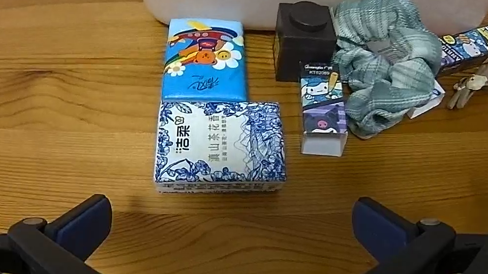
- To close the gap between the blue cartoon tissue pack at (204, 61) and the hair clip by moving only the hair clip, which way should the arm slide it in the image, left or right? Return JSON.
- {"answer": "left"}
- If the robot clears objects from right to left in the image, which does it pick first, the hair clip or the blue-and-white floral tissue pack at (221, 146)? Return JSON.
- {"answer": "the hair clip"}
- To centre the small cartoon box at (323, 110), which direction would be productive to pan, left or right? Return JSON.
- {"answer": "right"}
